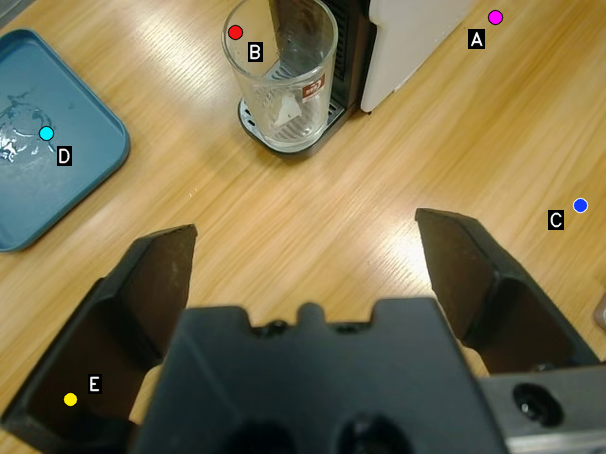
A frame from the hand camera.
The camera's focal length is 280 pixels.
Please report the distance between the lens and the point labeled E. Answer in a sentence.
In camera coordinates, the point labeled E has a depth of 6.0 cm.
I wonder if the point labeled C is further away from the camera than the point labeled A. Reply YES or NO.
NO
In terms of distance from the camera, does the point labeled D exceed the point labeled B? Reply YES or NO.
YES
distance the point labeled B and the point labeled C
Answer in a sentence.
A string stretched from the point labeled B to the point labeled C would measure 33.2 cm.
